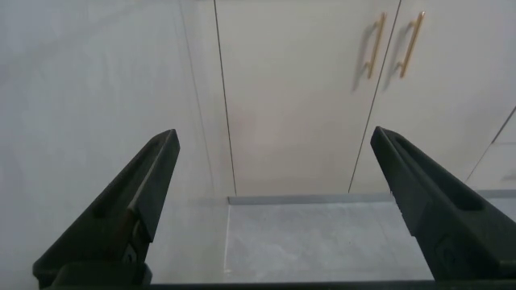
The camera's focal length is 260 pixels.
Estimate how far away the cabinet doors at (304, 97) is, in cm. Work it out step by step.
Real size ≈ 37.7 cm
Opposite edges: (226, 97), (371, 97)
Size in pixels = 371 − 226 = 145 px
Depth = focal length × real size ÷ size in pixels = 260 × 37.7 ÷ 145 = 67.6 cm
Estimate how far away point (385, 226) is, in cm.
91.1
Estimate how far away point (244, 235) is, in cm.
90.9
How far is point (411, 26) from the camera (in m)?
0.577
